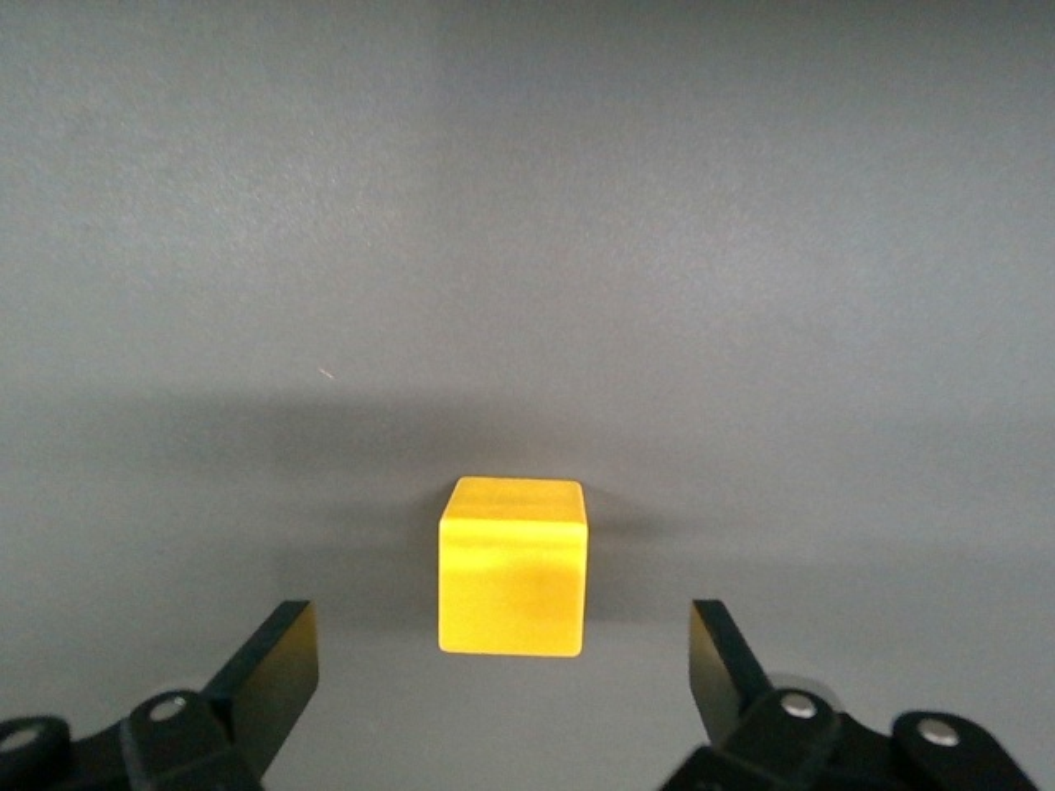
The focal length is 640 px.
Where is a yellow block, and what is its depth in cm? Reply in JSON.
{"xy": [515, 567], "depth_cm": 21.2}
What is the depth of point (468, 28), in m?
0.233
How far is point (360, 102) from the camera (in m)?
0.237
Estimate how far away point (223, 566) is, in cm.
26.9
